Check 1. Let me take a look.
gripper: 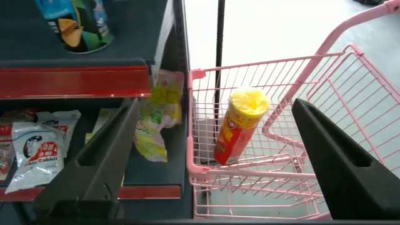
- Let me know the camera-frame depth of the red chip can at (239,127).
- 38.7 cm.
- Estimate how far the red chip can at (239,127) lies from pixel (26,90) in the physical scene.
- 33.2 cm.
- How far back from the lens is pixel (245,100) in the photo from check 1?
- 36.9 cm.
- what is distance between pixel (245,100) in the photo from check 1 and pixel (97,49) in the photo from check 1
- 24.8 cm.
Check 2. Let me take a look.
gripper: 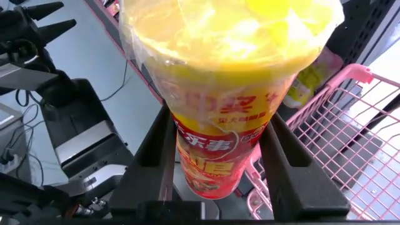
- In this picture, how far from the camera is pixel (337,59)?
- 43.5 cm.
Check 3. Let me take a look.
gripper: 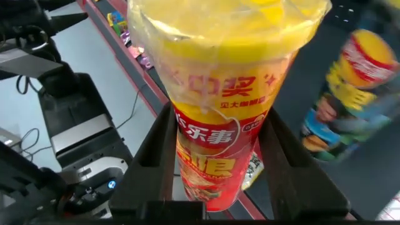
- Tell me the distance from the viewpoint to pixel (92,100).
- 55.2 cm.
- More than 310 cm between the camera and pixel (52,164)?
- No.
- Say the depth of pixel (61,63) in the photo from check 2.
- 177.1 cm.
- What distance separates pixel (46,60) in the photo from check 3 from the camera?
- 47.0 cm.
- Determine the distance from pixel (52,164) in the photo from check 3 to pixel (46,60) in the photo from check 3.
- 123.9 cm.
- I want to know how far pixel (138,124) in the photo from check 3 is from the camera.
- 145.4 cm.
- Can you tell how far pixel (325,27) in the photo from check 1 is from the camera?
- 227.8 cm.
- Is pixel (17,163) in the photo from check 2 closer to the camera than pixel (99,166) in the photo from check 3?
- No.
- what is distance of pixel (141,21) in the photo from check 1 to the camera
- 32.5 cm.
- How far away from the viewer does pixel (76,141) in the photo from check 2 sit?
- 49.9 cm.
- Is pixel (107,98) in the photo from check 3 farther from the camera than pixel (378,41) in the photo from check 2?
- Yes.
